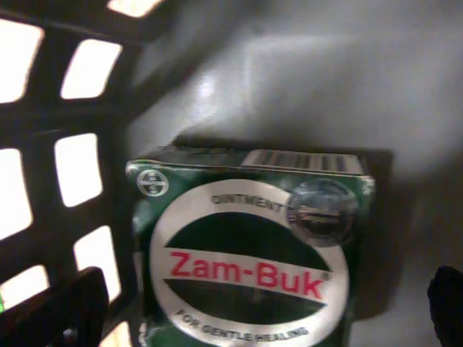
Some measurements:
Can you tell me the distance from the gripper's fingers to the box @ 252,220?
0.8 in
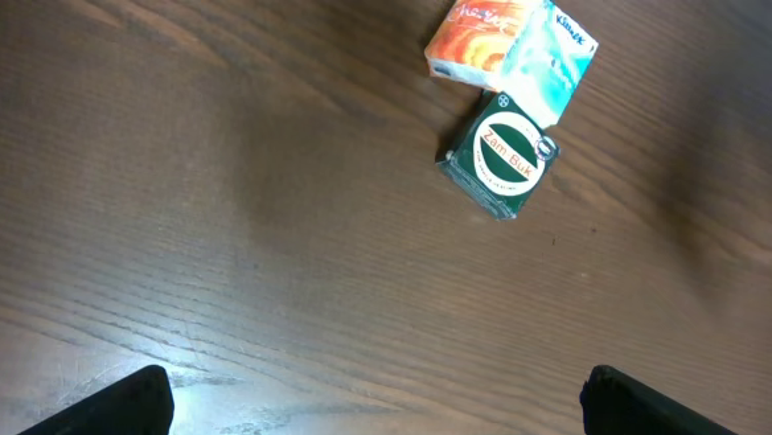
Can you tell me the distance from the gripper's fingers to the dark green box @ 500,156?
8.9 in
